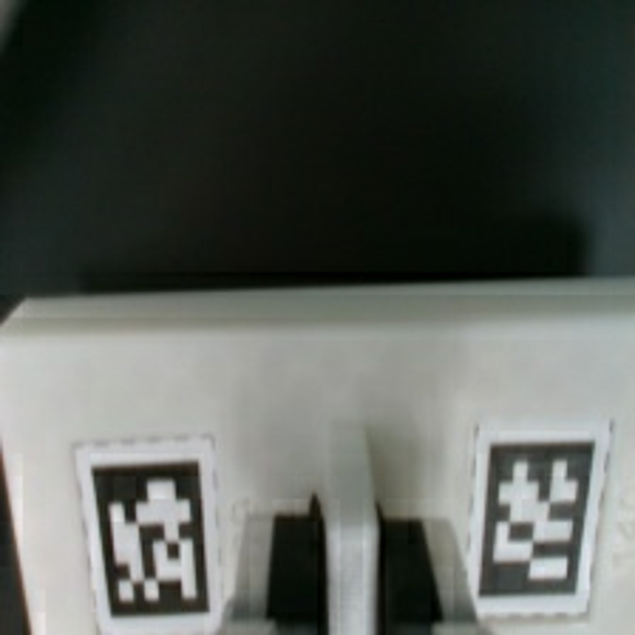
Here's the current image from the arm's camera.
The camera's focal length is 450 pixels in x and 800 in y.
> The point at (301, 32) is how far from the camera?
10.0 cm.
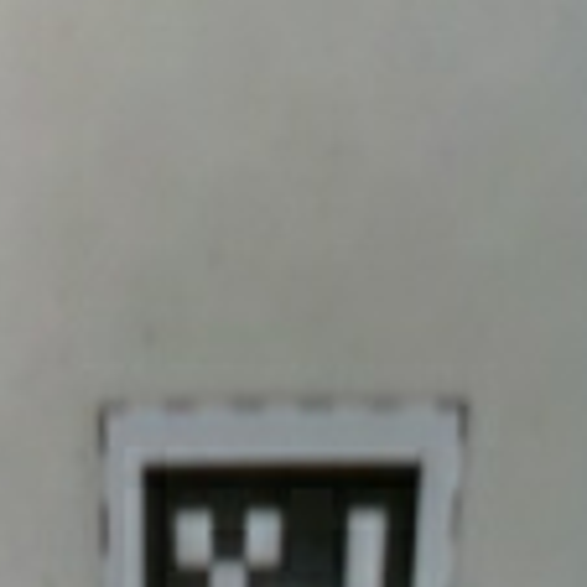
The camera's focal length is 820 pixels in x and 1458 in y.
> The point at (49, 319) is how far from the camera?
5.2 cm.
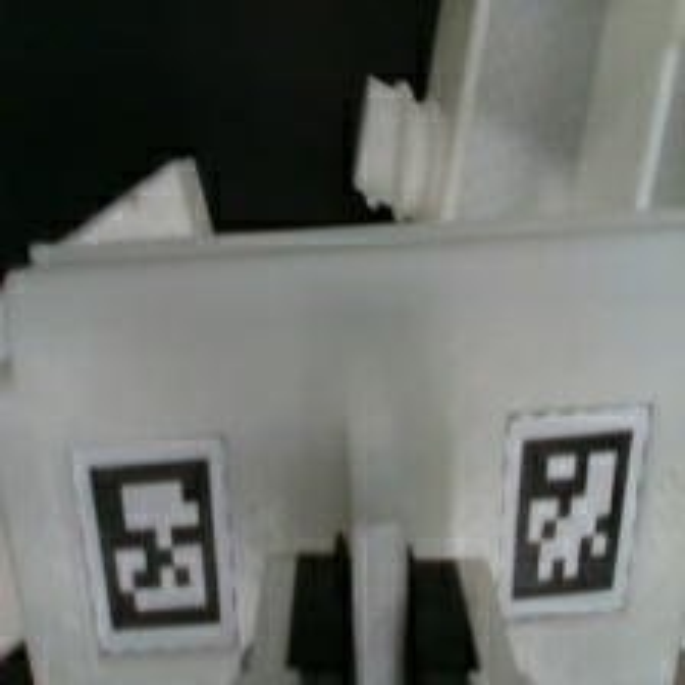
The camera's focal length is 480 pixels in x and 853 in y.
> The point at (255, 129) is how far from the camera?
18.6 cm.
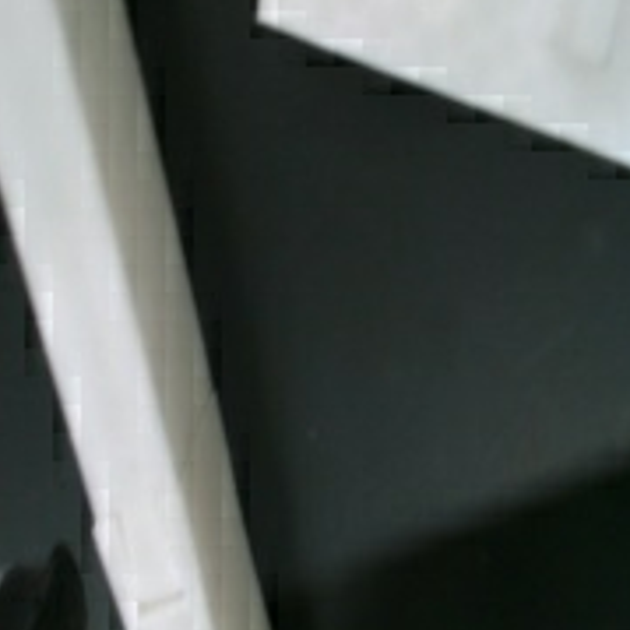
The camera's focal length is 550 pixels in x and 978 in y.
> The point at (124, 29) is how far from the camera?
13.1 cm.
